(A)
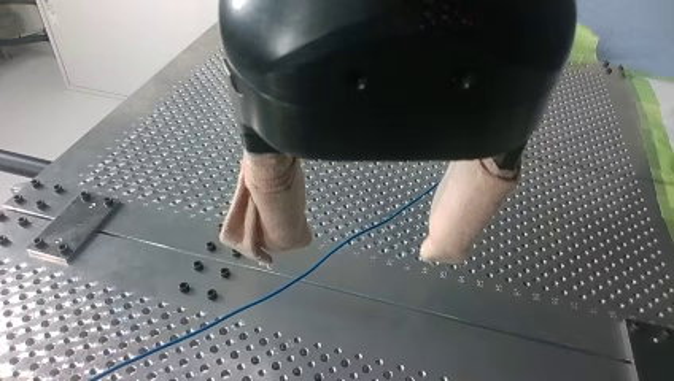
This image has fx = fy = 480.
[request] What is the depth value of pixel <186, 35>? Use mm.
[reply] 1778
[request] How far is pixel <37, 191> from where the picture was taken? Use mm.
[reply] 580
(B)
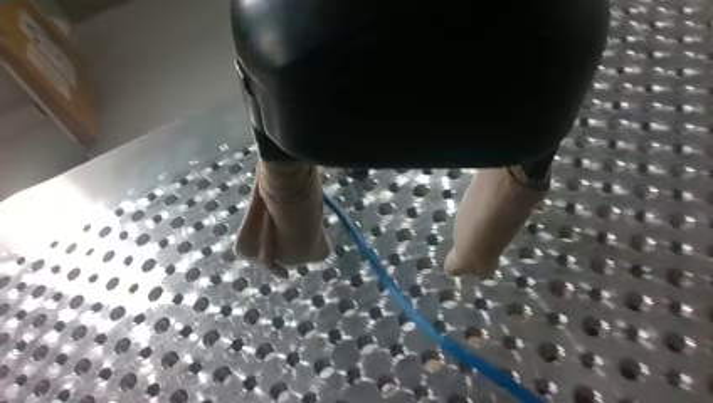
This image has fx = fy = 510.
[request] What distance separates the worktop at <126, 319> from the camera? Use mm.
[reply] 250
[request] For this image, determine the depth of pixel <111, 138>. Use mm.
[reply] 1534
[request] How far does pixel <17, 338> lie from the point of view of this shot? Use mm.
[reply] 258
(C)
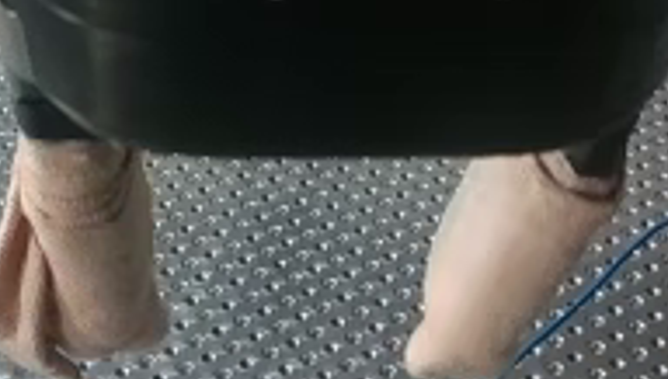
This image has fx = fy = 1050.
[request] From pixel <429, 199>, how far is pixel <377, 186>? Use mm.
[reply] 34
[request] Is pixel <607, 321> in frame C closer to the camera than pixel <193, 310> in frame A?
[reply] No
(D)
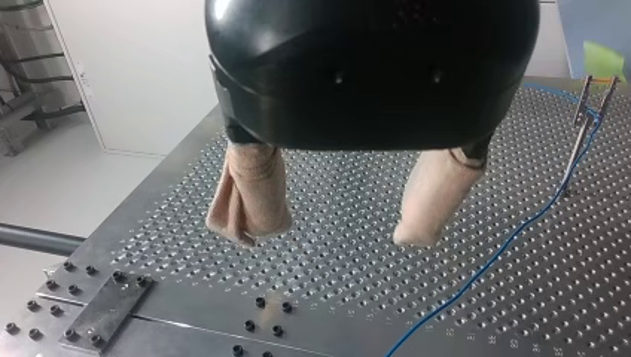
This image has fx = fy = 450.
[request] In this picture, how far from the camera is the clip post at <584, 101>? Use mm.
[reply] 537
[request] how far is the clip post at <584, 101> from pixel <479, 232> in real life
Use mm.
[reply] 196
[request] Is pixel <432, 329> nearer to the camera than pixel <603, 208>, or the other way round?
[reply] pixel <432, 329>
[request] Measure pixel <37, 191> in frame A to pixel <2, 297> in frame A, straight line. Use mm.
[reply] 157
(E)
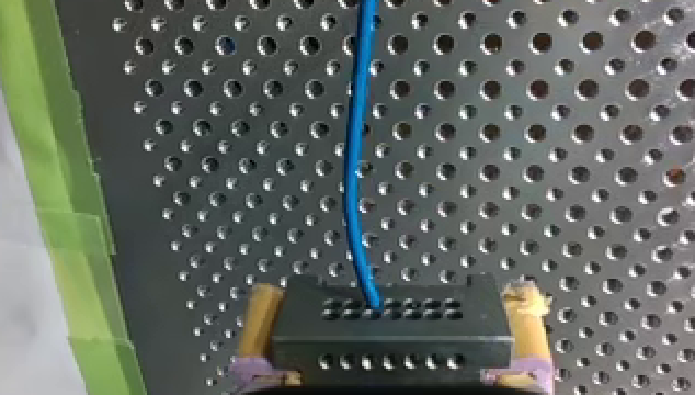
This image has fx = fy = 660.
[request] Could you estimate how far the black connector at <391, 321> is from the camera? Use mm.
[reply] 116
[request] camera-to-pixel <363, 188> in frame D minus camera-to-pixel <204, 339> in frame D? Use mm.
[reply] 191
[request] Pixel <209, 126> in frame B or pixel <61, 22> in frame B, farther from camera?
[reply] pixel <61, 22> in frame B
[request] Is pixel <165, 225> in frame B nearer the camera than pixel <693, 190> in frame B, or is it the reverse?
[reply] pixel <693, 190> in frame B
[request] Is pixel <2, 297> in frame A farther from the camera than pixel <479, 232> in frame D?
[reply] No
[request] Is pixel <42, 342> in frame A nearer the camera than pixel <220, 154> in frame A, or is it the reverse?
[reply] pixel <42, 342> in frame A
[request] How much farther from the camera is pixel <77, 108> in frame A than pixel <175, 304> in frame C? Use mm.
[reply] 1457
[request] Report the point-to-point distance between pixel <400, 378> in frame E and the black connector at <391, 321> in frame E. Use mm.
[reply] 10
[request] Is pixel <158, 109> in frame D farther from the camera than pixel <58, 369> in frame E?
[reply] Yes
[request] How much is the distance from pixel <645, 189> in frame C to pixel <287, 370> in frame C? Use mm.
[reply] 265
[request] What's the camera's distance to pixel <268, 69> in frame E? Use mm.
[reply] 305
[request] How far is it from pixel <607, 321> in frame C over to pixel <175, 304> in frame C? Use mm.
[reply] 226
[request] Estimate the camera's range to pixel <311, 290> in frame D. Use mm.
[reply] 497
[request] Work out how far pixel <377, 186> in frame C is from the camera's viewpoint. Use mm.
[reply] 656
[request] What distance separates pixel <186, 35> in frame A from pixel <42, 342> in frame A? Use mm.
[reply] 1562
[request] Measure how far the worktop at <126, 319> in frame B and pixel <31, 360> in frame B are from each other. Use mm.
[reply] 50
